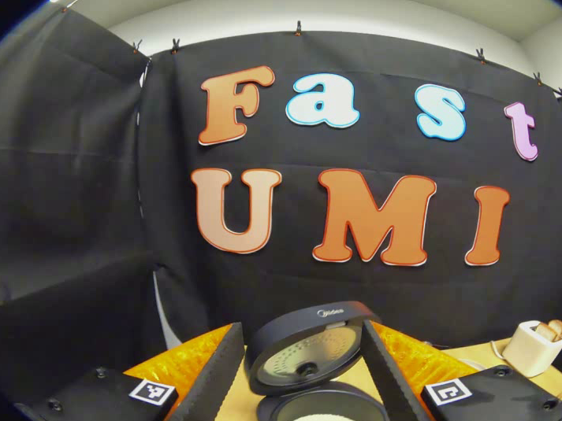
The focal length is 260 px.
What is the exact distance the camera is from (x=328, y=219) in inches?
29.24

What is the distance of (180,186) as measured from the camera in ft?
2.893

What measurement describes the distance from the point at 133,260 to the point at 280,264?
1.767ft

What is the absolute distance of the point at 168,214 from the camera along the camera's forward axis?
89.5cm

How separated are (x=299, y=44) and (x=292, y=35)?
0.069 m

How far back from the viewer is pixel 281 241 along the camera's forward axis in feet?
2.573

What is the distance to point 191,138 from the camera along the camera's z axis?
2.723ft

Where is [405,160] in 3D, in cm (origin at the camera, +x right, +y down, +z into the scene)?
(38.1, -17.9, 69.7)

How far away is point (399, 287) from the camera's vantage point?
712 millimetres

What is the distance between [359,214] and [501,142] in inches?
25.35

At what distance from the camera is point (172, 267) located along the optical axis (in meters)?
0.917

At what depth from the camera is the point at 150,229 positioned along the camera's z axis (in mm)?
890

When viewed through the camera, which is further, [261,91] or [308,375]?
[261,91]

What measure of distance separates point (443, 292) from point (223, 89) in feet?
3.660

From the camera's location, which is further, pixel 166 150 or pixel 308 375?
pixel 166 150

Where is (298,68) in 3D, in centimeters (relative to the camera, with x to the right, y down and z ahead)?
(5.1, -57.0, 75.1)

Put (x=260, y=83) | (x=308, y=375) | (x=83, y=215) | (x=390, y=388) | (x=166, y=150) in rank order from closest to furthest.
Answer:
(x=390, y=388), (x=308, y=375), (x=83, y=215), (x=260, y=83), (x=166, y=150)
